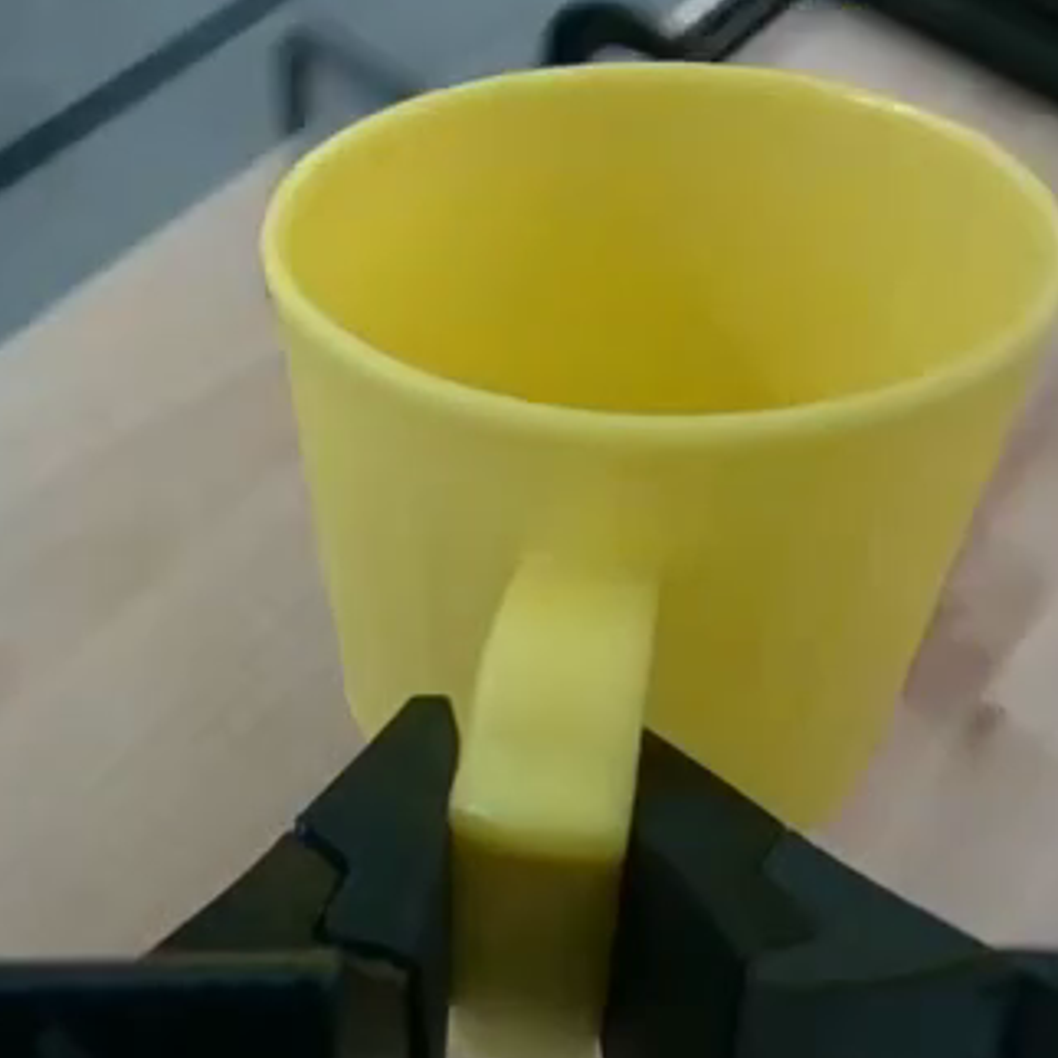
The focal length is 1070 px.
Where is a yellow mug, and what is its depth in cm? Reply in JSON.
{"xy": [669, 286], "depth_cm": 15.8}
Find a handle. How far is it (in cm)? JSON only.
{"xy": [545, 774], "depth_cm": 8.2}
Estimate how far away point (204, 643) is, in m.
0.238
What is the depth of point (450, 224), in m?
0.146
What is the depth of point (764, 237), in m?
0.151
